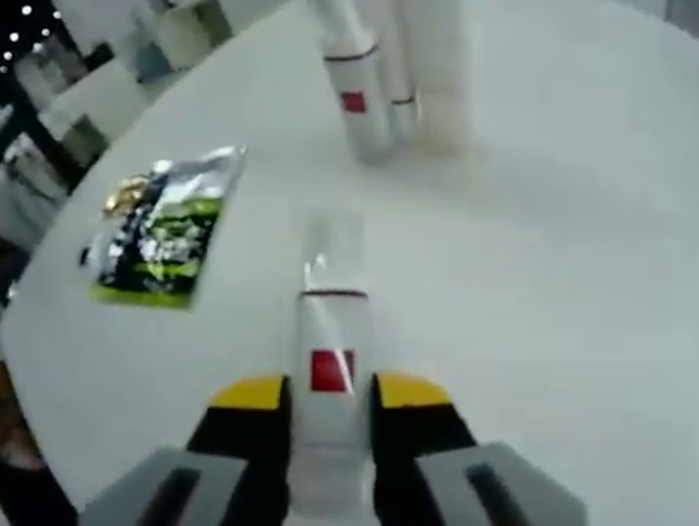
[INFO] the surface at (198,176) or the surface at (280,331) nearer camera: surface at (280,331)
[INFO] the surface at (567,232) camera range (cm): 15.7
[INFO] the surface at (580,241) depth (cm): 15.2
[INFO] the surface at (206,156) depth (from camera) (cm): 28.5
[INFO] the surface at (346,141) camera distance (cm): 24.3
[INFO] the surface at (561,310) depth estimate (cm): 13.7
